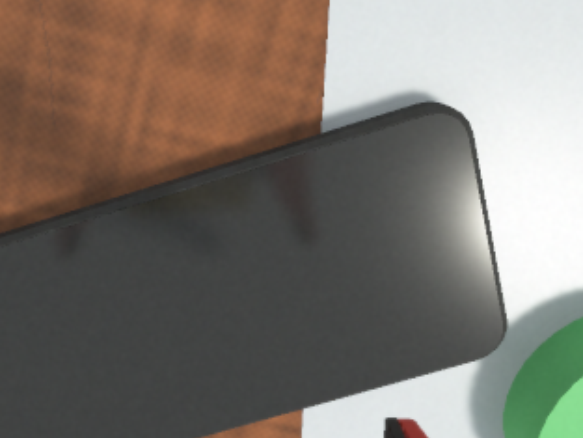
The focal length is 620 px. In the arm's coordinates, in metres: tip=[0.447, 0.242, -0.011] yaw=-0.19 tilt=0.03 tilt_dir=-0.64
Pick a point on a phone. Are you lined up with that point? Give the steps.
Phone: at (216, 297)
Spot straight below the gripper: (184, 312)
Gap right in the picture ≈ 0.008 m
Gap up in the picture ≈ 0.004 m
Picture right, in the arm's axes = (cos(yaw), sin(yaw)) = (cos(-0.19), sin(-0.19)) = (0.982, -0.189)
Picture up, in the arm's axes = (-sin(yaw), cos(yaw)) = (0.189, 0.982)
Move = gap right × picture right + gap up × picture up = 0.008 × (0.982, -0.189) + 0.004 × (0.189, 0.982) = (0.009, 0.002) m
Goal = tip + move = (0.447, 0.242) + (0.009, 0.002) = (0.456, 0.244) m
Distance to move = √(0.009² + 0.002²) = 0.009 m
Lined up (within 0.02 m)? 0.009 < 0.02, so yes
